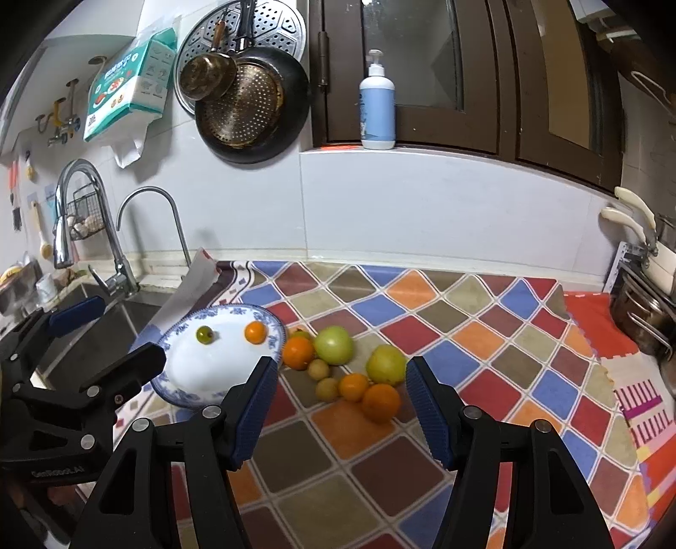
(1) Compute the depth of the spot at pixel [484, 402] in camera coordinates.
A) 6.2 inches
B) 10.3 inches
C) 3.7 inches
D) 2.2 inches
Solution: B) 10.3 inches
(2) Tell me the distance from the viewpoint to the spot at pixel [186, 328].
A) 15.1 inches
B) 32.2 inches
Solution: A) 15.1 inches
(3) checking depth order, the spot at pixel [366, 188] or the spot at pixel [297, 286] nearer the camera?
A) the spot at pixel [366, 188]
B) the spot at pixel [297, 286]
Solution: A) the spot at pixel [366, 188]
